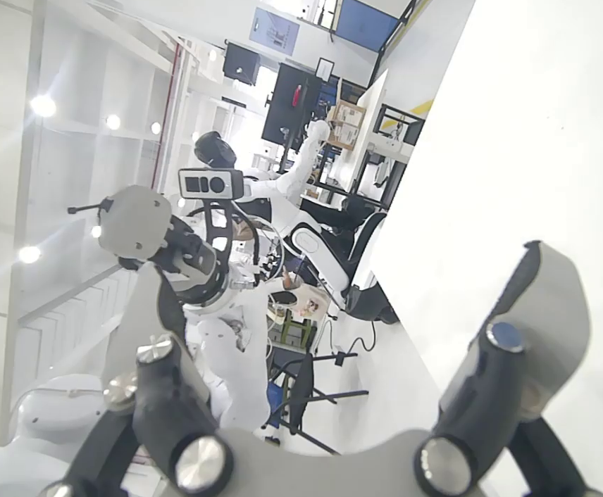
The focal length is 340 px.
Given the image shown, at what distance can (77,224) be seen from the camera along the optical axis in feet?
17.878

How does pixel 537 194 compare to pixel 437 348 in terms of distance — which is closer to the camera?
pixel 537 194

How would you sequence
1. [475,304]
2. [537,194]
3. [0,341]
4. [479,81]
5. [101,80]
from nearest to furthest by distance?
[537,194] < [475,304] < [479,81] < [0,341] < [101,80]

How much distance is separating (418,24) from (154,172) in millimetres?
5197

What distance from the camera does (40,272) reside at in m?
5.142

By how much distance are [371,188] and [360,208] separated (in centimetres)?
58.2

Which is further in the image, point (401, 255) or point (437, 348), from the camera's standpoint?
point (401, 255)

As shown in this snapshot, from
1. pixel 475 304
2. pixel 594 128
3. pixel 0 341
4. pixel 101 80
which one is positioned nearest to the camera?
pixel 594 128

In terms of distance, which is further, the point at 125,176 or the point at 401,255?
the point at 125,176

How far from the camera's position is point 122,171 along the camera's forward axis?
19.308 ft

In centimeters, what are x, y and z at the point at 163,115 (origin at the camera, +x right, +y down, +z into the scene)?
(-252.1, -253.7, 624.0)

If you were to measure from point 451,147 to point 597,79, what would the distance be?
0.734ft

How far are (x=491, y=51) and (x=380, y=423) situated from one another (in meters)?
2.120

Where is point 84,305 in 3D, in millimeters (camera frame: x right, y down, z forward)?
(-3597, 958, 5742)

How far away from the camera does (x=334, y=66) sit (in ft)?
16.905

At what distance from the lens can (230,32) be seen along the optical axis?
197.60 inches

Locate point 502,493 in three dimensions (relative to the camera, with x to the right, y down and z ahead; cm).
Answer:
(14.4, 17.3, 20.8)

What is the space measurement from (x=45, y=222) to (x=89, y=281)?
1297mm

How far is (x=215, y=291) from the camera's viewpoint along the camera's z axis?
0.362 meters

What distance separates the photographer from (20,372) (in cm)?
512.5

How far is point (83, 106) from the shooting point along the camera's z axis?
5.183 meters

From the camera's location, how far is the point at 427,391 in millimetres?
1587

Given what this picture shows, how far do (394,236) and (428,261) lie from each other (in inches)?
6.53
